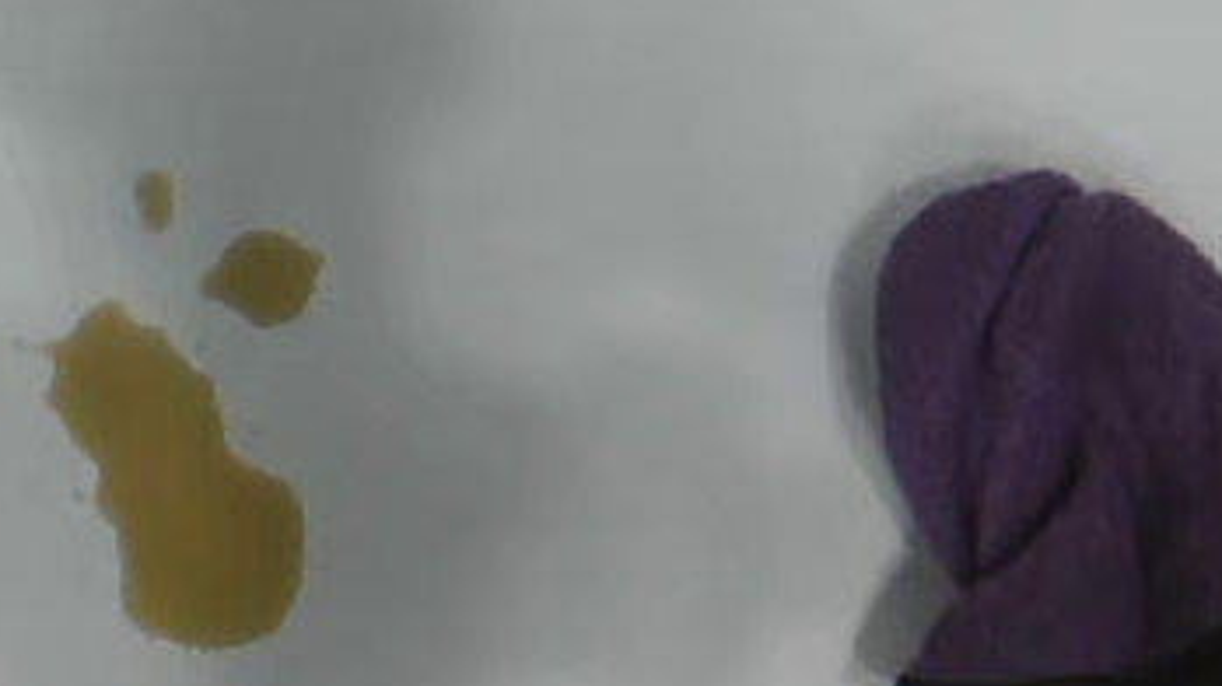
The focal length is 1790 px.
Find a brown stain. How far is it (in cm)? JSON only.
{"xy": [211, 530], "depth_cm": 34.9}
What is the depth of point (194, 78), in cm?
35.8
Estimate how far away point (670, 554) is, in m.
0.318
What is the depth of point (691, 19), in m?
0.324
